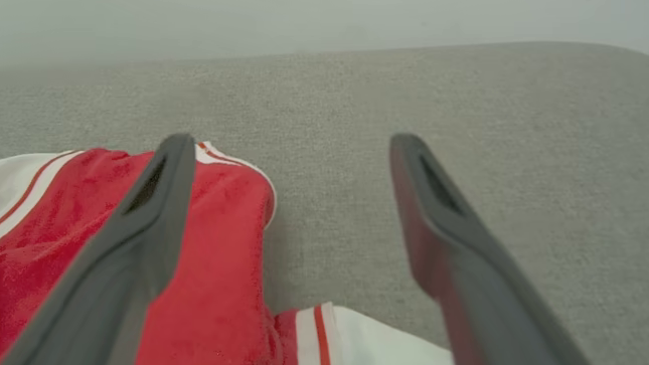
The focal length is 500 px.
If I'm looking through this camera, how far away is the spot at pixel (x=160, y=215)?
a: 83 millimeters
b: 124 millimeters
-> a: 83 millimeters
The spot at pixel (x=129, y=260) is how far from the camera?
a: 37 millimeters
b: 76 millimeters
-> b: 76 millimeters
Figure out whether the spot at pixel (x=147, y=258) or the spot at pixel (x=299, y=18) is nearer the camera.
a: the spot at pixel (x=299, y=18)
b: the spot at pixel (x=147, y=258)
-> b: the spot at pixel (x=147, y=258)
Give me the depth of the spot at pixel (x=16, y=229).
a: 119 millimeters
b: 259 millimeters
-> b: 259 millimeters
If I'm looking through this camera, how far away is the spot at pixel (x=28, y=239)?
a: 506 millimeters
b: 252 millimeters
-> b: 252 millimeters
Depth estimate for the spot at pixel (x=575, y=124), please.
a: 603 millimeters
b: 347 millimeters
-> b: 347 millimeters
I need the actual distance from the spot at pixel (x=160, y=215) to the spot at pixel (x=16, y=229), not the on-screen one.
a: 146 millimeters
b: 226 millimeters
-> b: 226 millimeters
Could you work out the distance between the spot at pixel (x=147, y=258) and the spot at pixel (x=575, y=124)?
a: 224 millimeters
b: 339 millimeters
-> b: 339 millimeters
